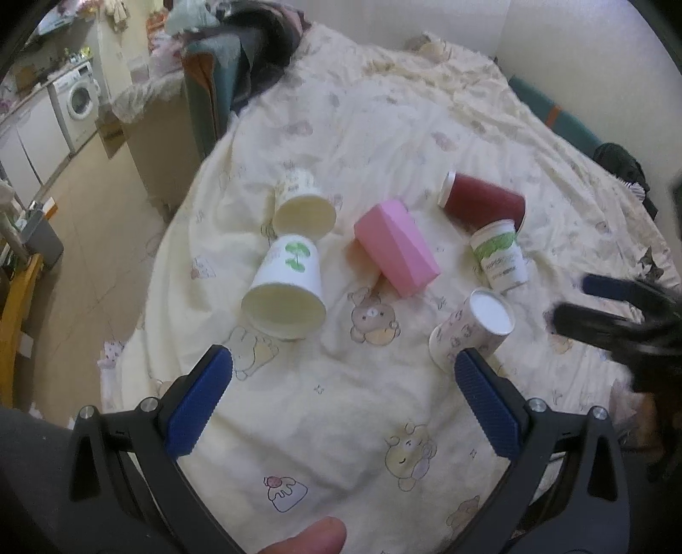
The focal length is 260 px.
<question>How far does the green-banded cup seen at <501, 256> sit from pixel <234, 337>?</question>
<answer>0.308 metres</answer>
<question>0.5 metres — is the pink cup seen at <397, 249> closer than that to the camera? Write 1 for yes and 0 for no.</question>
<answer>1</answer>
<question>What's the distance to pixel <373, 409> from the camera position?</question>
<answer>0.194 metres</answer>
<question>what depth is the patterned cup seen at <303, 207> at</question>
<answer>0.266 metres</answer>
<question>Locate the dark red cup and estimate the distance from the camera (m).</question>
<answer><484, 203>, 0.324 metres</answer>
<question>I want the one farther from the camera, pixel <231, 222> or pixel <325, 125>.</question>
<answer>pixel <325, 125></answer>
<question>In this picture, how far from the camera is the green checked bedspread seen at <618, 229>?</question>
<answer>I'd need a view that shows the green checked bedspread, and this one doesn't.</answer>
